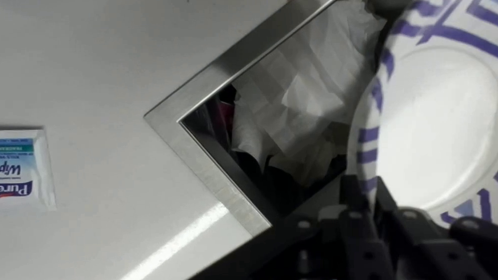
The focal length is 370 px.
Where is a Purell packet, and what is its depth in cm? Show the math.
Location: (11, 164)
Endpoints: (11, 130), (14, 211)
Apparent span = sqrt((14 - 11)**2 + (211 - 130)**2) = 81 px
True span ~ 5.8 cm
Depth = focal length * true span / apparent span = 370 * 5.8 / 81 = 26.5 cm
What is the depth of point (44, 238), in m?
0.269
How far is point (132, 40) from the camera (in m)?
0.243
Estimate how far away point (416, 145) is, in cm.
18.9
